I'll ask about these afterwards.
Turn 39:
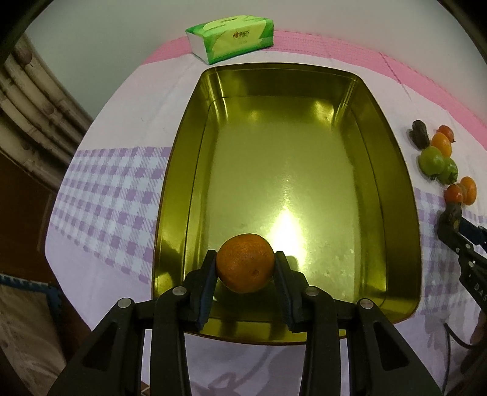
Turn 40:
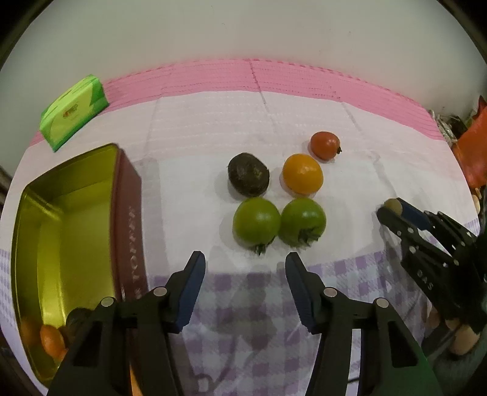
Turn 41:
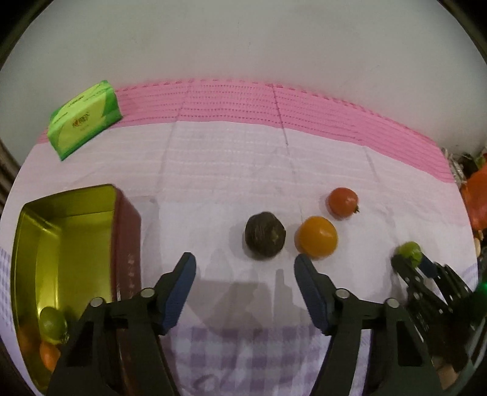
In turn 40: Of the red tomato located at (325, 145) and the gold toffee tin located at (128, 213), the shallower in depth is the gold toffee tin.
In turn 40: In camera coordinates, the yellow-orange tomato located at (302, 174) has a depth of 151 mm.
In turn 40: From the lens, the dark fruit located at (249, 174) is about 149 mm away.
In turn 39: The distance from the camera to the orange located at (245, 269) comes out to 100 mm.
